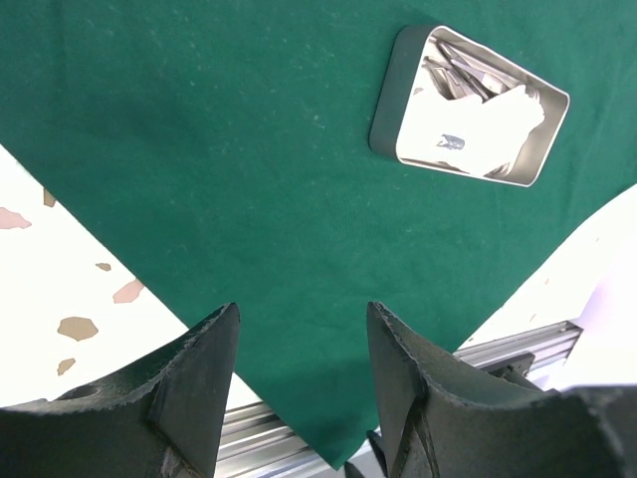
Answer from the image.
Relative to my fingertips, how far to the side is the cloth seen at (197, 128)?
2.4 in left
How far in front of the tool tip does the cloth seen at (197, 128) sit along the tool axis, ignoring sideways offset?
4.1 in
